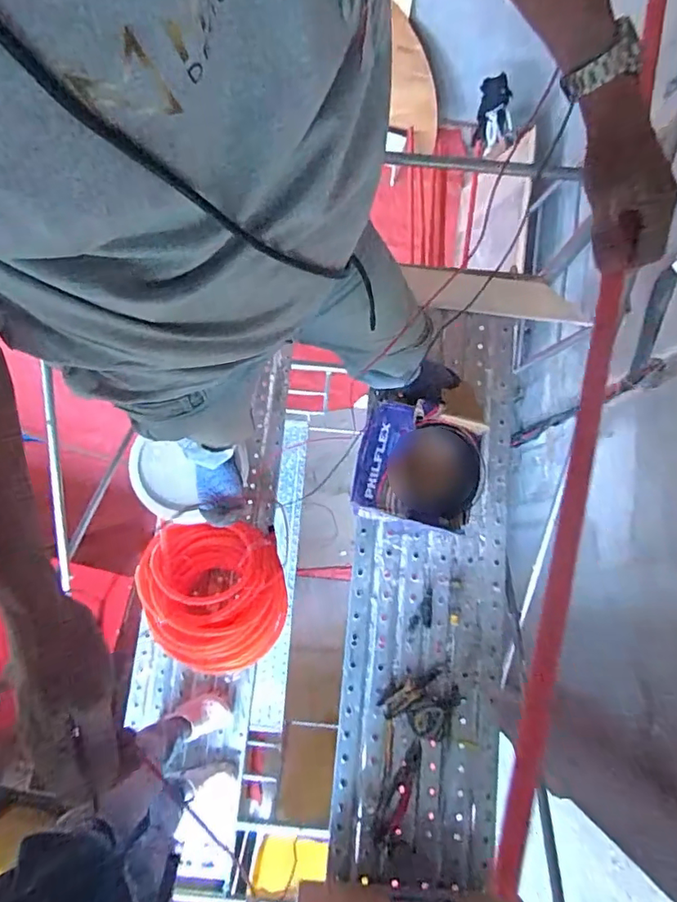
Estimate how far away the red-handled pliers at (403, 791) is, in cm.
125.8
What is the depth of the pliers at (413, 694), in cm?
130.7
